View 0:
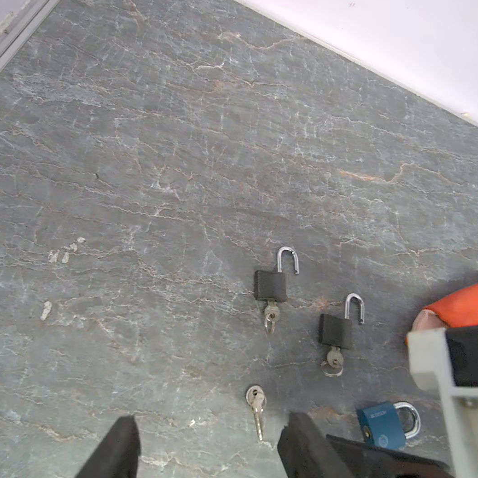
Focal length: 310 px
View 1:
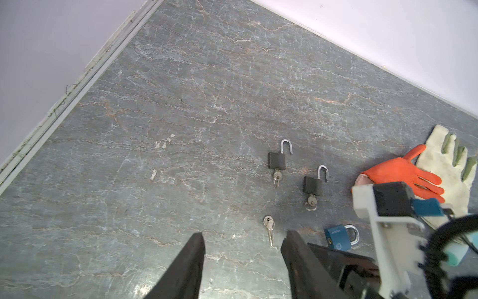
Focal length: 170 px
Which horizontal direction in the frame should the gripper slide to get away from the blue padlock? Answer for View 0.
Left.
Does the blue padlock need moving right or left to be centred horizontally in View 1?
Left.
